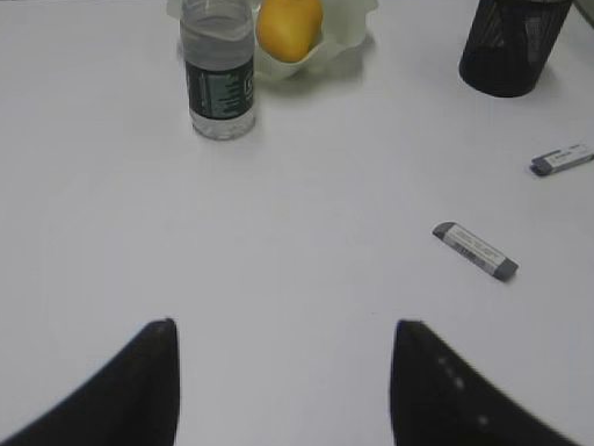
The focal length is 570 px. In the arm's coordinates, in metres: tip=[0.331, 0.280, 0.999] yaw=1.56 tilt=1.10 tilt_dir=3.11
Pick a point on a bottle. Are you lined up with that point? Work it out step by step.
Bottle: at (218, 40)
Going straight down, the gripper lands: below the picture
Offset right in the picture ≈ -0.040 m
Offset up in the picture ≈ 0.331 m
Picture right, in the arm's axes = (cos(yaw), sin(yaw)) = (cos(1.56), sin(1.56)) = (0.011, 1.000)
Picture up, in the arm's axes = (-sin(yaw), cos(yaw)) = (-1.000, 0.011)
Move = offset right * picture right + offset up * picture up = -0.040 * (0.011, 1.000) + 0.331 * (-1.000, 0.011) = (-0.331, -0.036) m
Goal = tip + move = (0.331, 0.280) + (-0.331, -0.036) = (0.000, 0.244) m
Length of the move = sqrt((-0.331)^2 + (-0.036)^2) = 0.333 m
Lined up (within 0.02 m)? 0.333 >= 0.02, so no
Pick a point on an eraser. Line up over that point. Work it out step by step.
Eraser: at (494, 263)
Going straight down, the gripper lands: below the picture
Offset right in the picture ≈ 0.169 m
Offset up in the picture ≈ 0.194 m
Picture right, in the arm's axes = (cos(yaw), sin(yaw)) = (cos(1.56), sin(1.56)) = (0.011, 1.000)
Picture up, in the arm's axes = (-sin(yaw), cos(yaw)) = (-1.000, 0.011)
Move = offset right * picture right + offset up * picture up = 0.169 * (0.011, 1.000) + 0.194 * (-1.000, 0.011) = (-0.192, 0.171) m
Goal = tip + move = (0.331, 0.280) + (-0.192, 0.171) = (0.139, 0.451) m
Length of the move = sqrt((-0.192)^2 + 0.171^2) = 0.257 m
Already lined up (within 0.02 m)? 0.257 >= 0.02, so no
